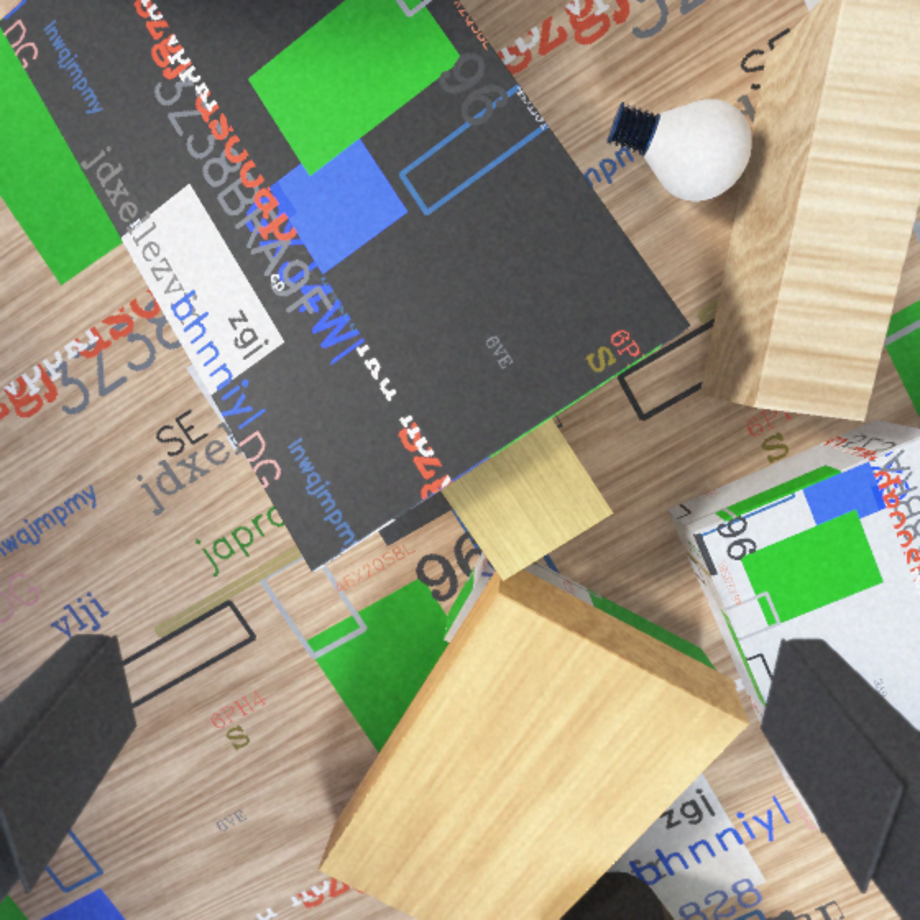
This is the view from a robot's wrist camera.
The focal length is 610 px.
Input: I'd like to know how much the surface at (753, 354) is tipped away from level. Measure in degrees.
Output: 90°
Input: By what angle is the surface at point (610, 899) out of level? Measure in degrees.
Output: 90°
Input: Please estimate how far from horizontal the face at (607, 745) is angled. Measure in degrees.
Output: 11°
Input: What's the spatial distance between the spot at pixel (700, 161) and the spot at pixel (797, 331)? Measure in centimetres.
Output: 6.5 cm
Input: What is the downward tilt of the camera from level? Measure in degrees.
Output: 79°
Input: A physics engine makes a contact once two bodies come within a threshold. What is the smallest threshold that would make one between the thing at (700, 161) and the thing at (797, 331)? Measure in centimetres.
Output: 0.5 cm
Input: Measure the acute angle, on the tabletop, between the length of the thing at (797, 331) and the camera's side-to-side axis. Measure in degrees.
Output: 83°
